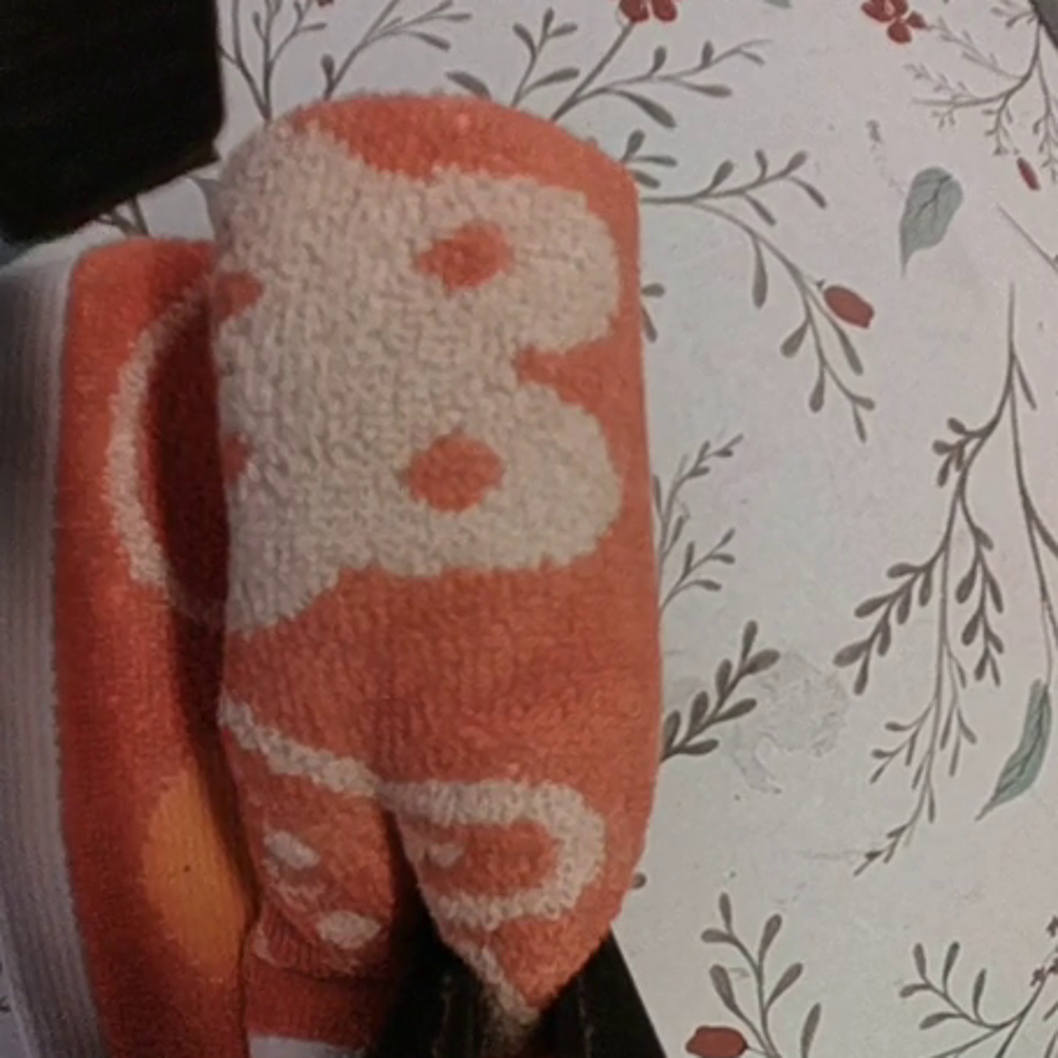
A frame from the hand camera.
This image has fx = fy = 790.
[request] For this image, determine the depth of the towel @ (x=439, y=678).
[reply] Roughly 7.0 centimeters
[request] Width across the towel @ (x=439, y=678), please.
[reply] Roughly 4.2 centimeters
